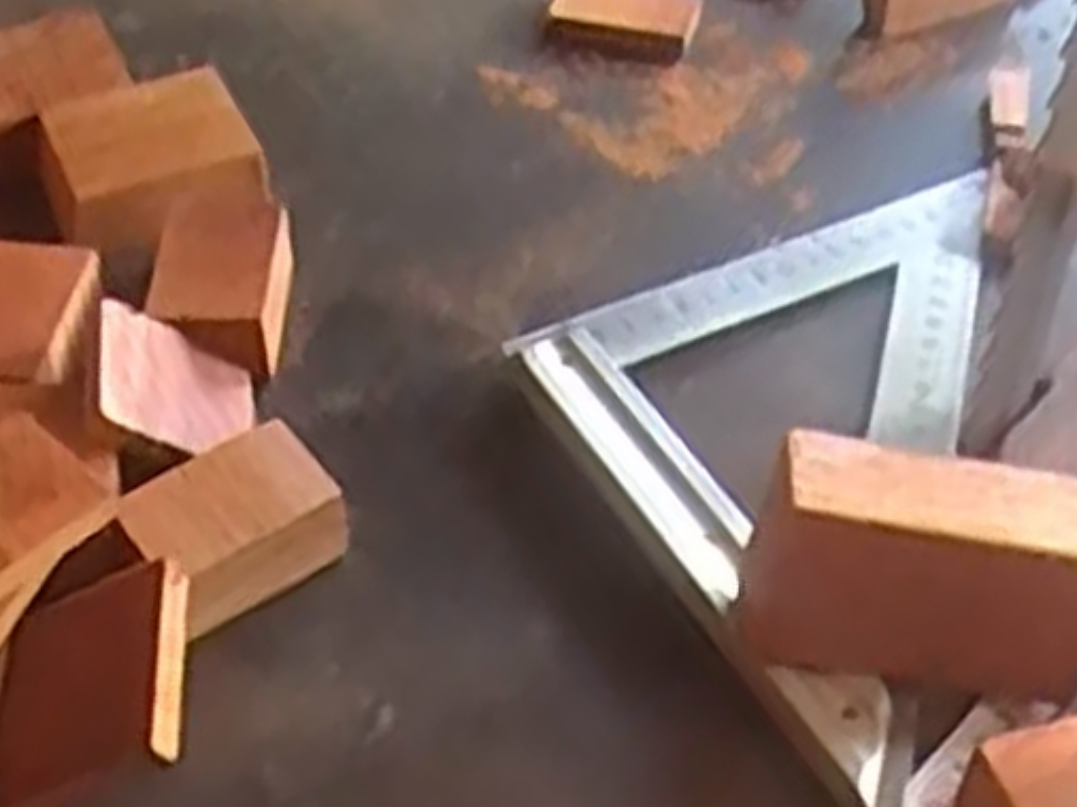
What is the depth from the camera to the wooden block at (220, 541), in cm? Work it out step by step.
Opposite edges: (139, 555), (317, 459)
True size across the line of sight ~ 5.6 cm
Apparent size = sqrt((317 - 139)**2 + (555 - 459)**2) = 202 px
Focal length ~ 1700 px
Depth = focal length * true size / apparent size = 1700 * 5.6 / 202 = 47.1 cm
